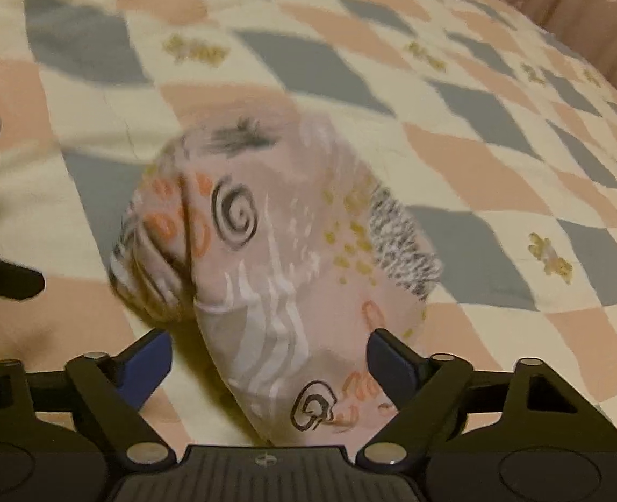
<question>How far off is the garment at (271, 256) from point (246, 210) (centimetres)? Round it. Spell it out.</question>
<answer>three centimetres</answer>
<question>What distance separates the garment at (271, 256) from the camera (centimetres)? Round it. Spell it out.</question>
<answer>twenty-one centimetres</answer>
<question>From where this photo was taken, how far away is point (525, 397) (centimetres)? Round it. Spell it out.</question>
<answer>seven centimetres</answer>
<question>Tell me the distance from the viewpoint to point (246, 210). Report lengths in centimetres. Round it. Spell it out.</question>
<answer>twenty-one centimetres</answer>
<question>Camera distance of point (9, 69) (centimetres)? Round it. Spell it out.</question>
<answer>twenty-eight centimetres</answer>
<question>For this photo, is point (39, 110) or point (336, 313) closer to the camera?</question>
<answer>point (336, 313)</answer>
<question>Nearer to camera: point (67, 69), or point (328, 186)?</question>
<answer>point (328, 186)</answer>
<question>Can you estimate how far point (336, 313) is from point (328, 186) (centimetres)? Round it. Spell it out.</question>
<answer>eight centimetres</answer>
